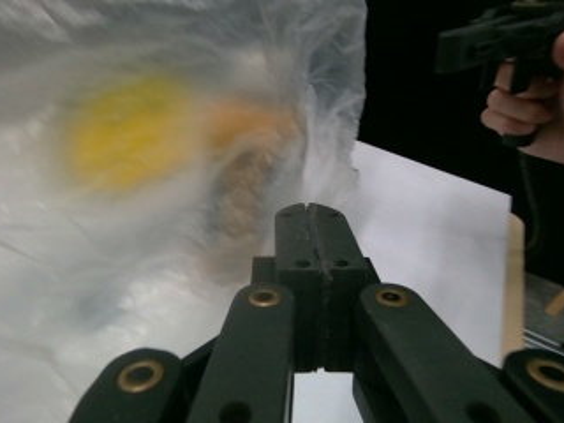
What is the direct line distance between pixel [237, 282] and pixel [192, 385]?
1. 23.4 centimetres
2. 2.5 centimetres
3. 11.2 centimetres
4. 5.3 centimetres
1. 23.4 centimetres
Depth to pixel [395, 304], please.
1. 7.2 centimetres
2. 3.6 centimetres
1. 7.2 centimetres
Find the distance between pixel [237, 282] and the camera.
1. 29.5 centimetres
2. 50.9 centimetres
1. 29.5 centimetres
what's the gap in depth from pixel [192, 385] to pixel [318, 238]
1. 2.2 centimetres
2. 3.4 centimetres
2. 3.4 centimetres
Does pixel [372, 346] appear closer to the camera than pixel [480, 222] in this picture?
1. No
2. Yes
2. Yes
